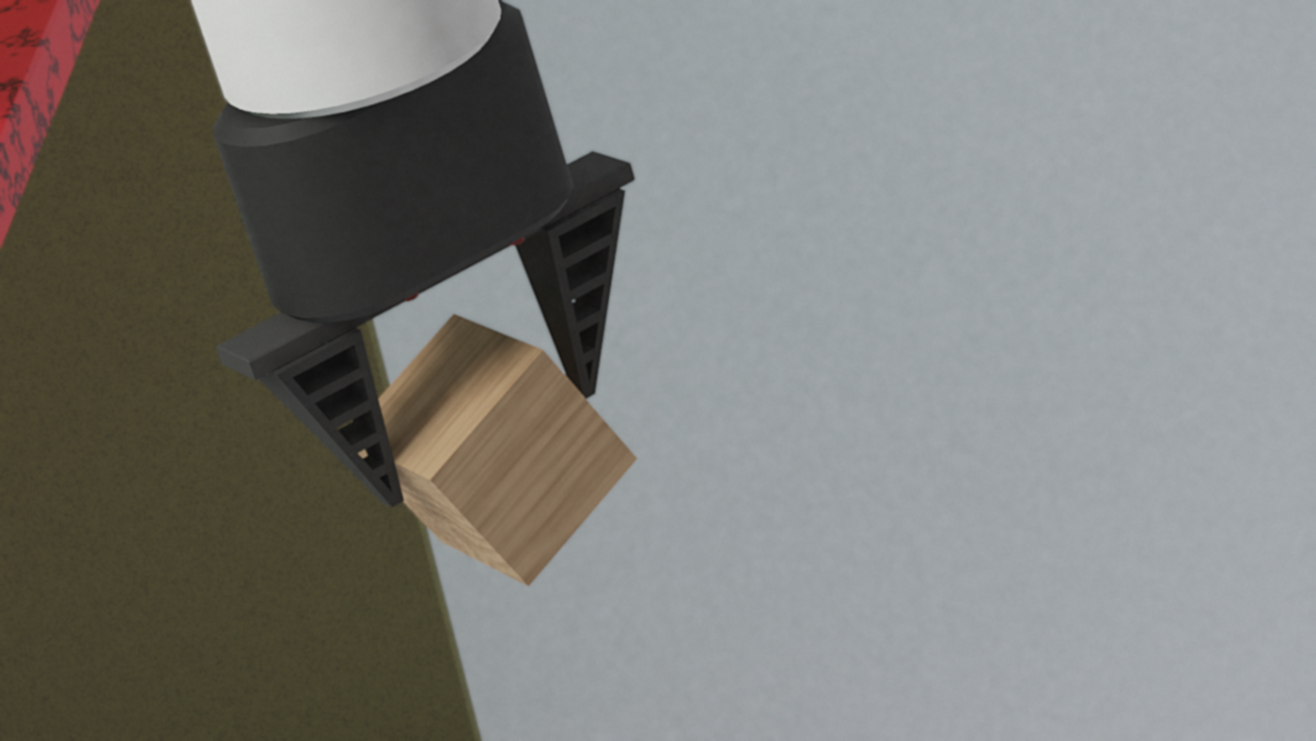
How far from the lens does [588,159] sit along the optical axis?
0.948m

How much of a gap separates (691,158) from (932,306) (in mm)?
382

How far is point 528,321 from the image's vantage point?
111.70 inches

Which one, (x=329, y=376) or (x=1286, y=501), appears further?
(x=1286, y=501)

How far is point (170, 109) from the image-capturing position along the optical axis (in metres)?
2.048

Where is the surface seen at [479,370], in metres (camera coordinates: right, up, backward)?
(-0.048, 0.000, -0.930)

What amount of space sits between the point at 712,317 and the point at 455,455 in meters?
1.878

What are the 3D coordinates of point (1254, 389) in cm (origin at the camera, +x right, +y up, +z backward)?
(43.7, -1.4, -254.0)

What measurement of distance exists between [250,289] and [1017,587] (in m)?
0.597

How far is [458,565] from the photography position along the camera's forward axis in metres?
2.534

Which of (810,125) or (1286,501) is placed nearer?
(1286,501)

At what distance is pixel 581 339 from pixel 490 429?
0.174 feet

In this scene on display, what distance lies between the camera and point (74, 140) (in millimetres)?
2059

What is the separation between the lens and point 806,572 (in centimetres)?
244.2

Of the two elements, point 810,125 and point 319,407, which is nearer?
point 319,407

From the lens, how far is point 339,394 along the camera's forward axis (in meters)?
0.918

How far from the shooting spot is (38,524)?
7.205 feet
